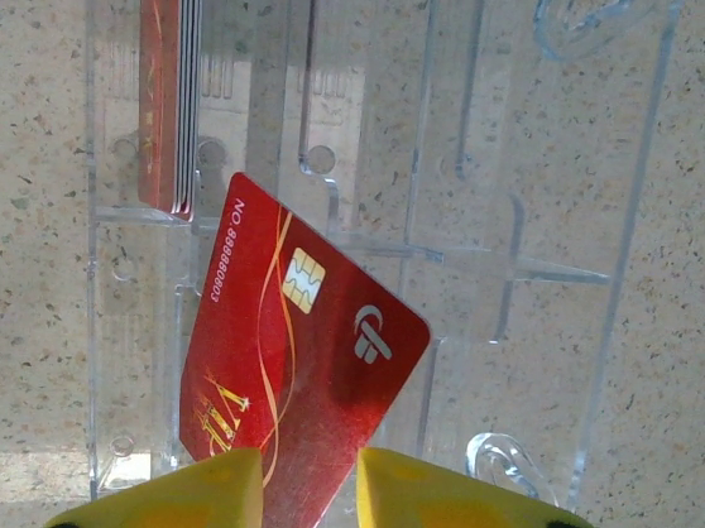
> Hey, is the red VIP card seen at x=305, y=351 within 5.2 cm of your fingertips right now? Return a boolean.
True
